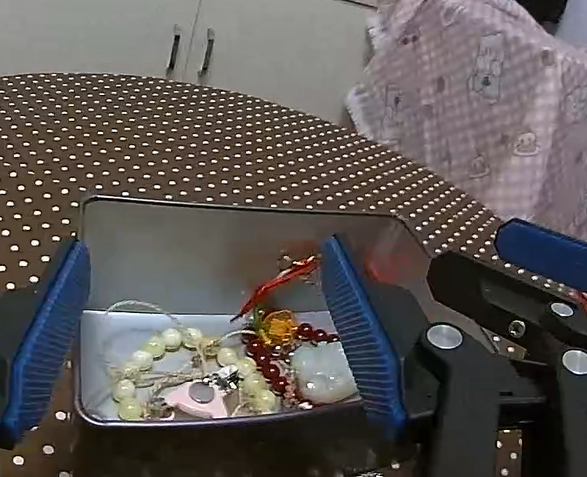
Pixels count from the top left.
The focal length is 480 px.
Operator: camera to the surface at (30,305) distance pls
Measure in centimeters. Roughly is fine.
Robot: About 8 cm
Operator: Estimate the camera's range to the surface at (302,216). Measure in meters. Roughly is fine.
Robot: About 0.20 m
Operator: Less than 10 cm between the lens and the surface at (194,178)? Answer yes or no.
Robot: No
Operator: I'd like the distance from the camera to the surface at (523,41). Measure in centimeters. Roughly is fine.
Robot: About 75 cm
